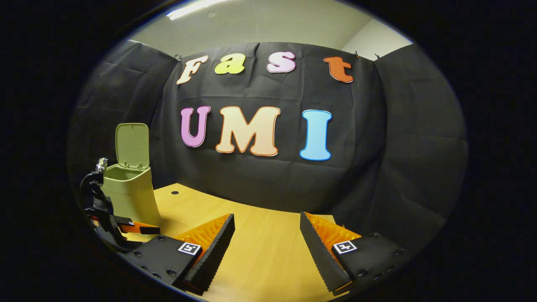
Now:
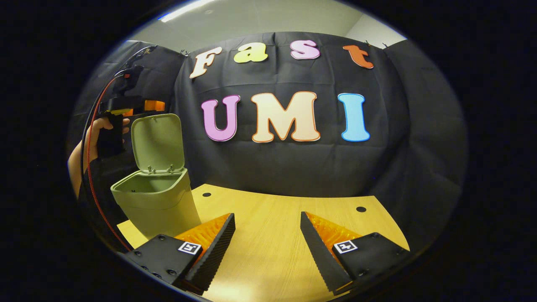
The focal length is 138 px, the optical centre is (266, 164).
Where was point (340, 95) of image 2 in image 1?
[305, 112]
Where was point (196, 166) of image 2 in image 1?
[172, 166]
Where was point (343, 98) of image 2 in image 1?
[308, 115]
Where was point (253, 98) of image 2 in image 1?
[222, 110]
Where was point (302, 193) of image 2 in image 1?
[257, 204]
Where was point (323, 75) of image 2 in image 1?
[292, 90]
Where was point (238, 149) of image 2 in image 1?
[205, 155]
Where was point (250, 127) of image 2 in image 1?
[216, 137]
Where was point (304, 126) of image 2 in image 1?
[263, 141]
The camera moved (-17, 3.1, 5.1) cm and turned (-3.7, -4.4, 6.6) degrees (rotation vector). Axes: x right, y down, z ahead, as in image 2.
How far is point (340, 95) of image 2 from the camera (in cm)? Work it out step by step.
Same point in image 1: (305, 112)
Lens distortion: too large to triangulate
Depth: about 55.5 cm
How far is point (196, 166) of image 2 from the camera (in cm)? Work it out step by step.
Same point in image 1: (172, 166)
Lens distortion: too large to triangulate
Depth: about 92.9 cm
